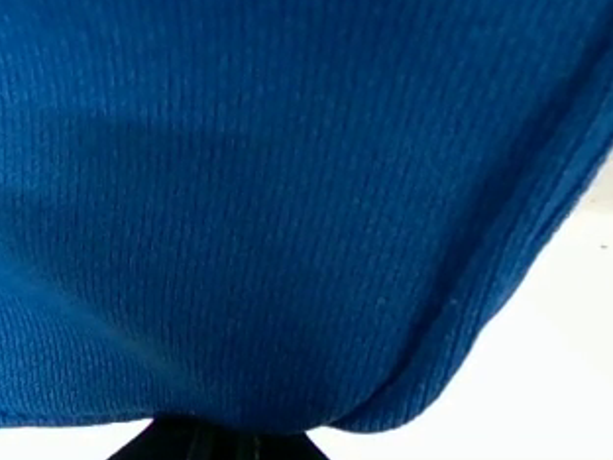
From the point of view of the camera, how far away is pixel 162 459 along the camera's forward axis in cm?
9.2

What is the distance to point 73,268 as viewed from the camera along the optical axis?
107 mm

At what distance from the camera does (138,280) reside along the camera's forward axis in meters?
0.11

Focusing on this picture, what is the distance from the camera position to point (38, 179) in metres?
0.10

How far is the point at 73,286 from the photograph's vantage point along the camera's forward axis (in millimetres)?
108

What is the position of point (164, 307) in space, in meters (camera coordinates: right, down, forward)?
(-0.020, 0.011, 0.109)

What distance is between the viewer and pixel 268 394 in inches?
4.54

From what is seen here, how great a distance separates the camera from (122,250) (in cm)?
10.6

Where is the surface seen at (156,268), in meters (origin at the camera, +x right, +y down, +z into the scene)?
(-0.021, 0.005, 0.107)

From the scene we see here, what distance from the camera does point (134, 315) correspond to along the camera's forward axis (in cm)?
11.0

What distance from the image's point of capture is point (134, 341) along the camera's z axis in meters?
0.11
